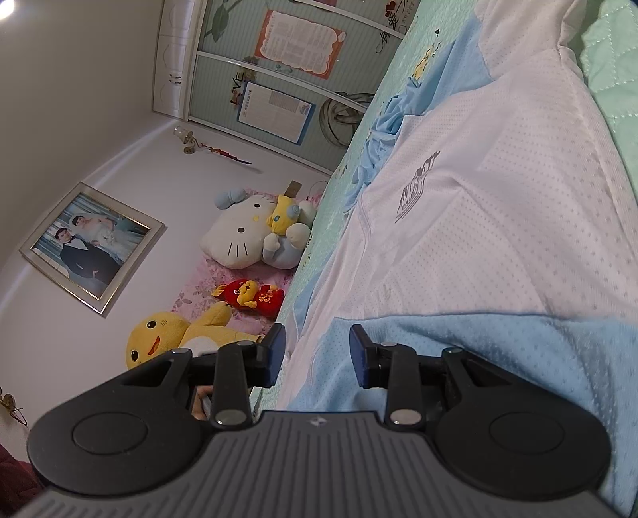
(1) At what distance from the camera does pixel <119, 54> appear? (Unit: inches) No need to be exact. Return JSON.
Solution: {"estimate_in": 58}
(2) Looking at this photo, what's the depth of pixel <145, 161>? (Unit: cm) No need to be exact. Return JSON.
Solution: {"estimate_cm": 198}
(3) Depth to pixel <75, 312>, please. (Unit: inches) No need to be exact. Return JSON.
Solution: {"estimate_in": 48}
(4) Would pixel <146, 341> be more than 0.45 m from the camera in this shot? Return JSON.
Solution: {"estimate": true}
